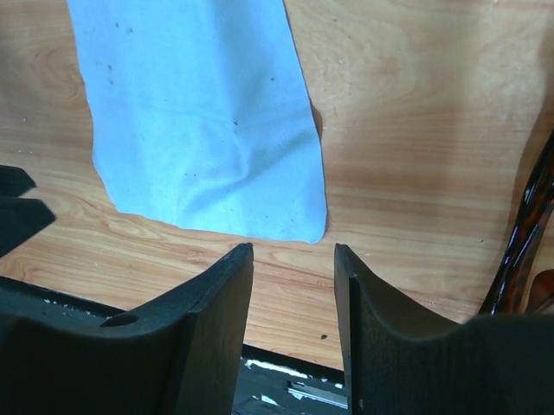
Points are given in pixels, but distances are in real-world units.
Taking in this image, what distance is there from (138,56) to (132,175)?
0.221 ft

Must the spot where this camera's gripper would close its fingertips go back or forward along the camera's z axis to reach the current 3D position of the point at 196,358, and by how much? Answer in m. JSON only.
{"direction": "back", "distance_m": 0.074}

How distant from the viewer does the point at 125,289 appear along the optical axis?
27.2 centimetres

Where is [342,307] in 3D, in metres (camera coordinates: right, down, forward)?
(0.020, 0.030, 0.111)

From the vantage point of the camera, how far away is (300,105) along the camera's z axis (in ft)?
0.520

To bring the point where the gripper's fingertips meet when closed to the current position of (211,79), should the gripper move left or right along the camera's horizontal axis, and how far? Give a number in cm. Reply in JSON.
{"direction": "left", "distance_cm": 3.6}

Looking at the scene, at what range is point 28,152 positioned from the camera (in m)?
0.246

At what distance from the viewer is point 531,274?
14.3cm

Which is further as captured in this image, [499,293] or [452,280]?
[452,280]

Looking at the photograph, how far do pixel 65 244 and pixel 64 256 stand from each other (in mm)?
13

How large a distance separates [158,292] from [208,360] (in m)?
0.187

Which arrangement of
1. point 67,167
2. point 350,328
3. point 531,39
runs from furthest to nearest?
1. point 67,167
2. point 531,39
3. point 350,328

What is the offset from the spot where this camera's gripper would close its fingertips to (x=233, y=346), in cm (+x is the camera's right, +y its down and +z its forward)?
(-1.9, 2.2, -3.9)

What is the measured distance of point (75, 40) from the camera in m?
0.192

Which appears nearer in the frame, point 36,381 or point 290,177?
point 36,381

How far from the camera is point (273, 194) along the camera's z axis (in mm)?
184

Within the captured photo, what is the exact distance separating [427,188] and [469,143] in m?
0.025

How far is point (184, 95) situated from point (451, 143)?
0.122 m

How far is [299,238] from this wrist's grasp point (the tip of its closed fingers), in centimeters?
4.1

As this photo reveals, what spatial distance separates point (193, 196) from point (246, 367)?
12.7cm

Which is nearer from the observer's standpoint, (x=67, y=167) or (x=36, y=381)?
(x=36, y=381)

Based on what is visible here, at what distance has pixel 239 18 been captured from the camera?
0.502 ft

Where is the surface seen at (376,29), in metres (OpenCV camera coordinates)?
(0.037, -0.066, 0.134)

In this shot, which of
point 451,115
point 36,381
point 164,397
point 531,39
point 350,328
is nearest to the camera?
point 36,381

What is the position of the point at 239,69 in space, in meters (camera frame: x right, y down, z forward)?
(-0.016, -0.060, 0.163)

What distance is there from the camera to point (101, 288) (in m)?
0.283

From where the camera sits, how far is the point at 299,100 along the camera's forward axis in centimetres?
15.8
